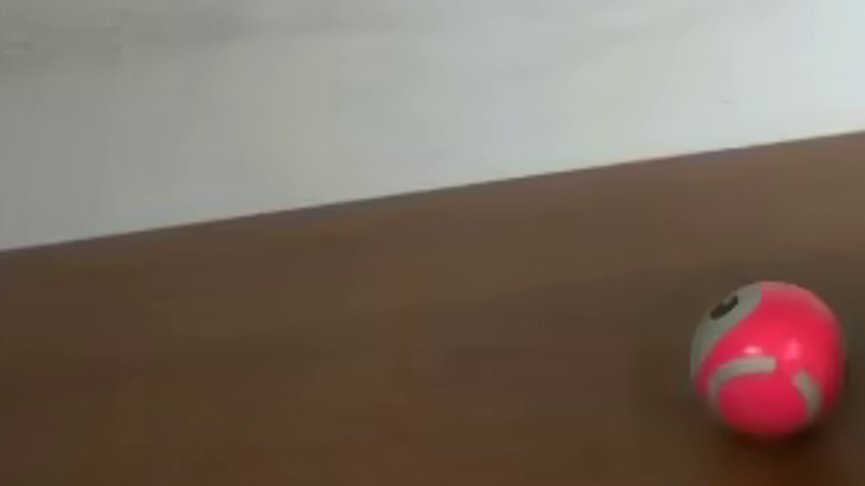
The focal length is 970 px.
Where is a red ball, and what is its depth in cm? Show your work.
Position in the image: (765, 351)
Edges: (691, 358), (842, 358)
Apparent size = 842 - 691 = 151 px
Actual size: about 5.5 cm
Distance from the camera = focal length * actual size / apparent size = 970 * 5.5 / 151 = 35.3 cm
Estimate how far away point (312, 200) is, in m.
0.624
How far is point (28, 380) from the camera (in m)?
0.487
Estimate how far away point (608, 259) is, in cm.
51.9
